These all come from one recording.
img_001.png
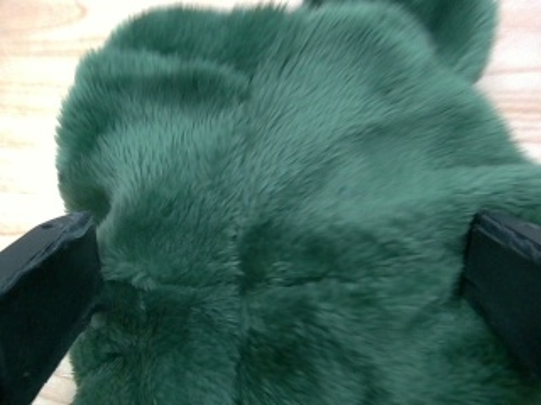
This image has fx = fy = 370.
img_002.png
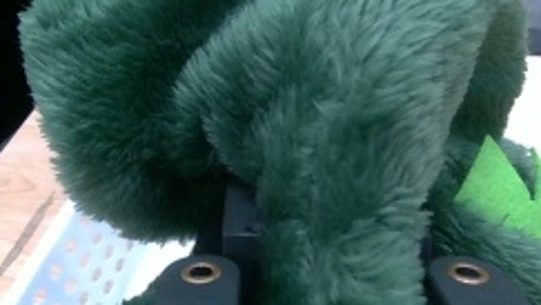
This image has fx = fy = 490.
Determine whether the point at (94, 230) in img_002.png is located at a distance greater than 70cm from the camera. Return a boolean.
False
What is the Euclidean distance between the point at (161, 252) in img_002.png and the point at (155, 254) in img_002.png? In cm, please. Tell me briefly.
Just about 0.5cm.
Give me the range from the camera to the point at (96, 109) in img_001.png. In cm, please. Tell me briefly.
It's 8.7cm away.
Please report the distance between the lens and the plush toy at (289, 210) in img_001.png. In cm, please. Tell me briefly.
That's 7.8cm.
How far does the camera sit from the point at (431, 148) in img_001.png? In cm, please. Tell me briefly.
Estimated at 8.5cm.
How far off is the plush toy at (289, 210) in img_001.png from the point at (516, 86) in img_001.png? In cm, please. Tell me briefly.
About 11.4cm, straight-line.
